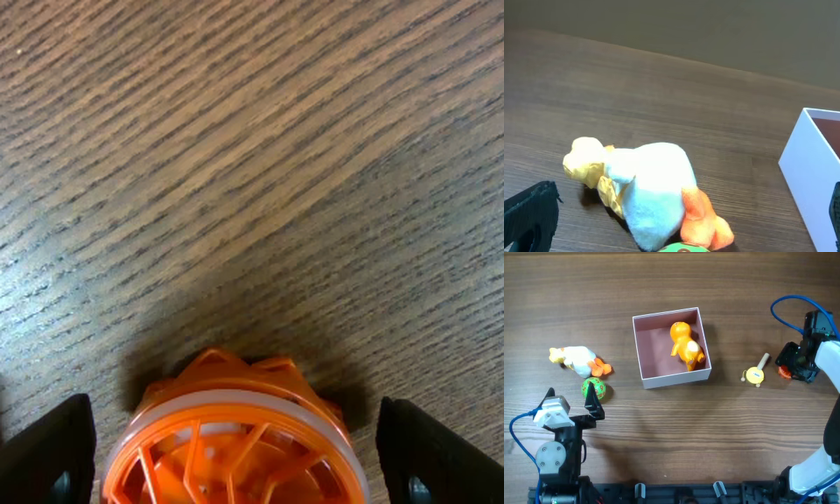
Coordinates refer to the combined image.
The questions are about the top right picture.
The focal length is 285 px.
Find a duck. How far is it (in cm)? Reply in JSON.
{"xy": [648, 191], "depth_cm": 23.5}
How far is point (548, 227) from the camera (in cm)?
8.9
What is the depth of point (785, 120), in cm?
48.4
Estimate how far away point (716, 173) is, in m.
0.349
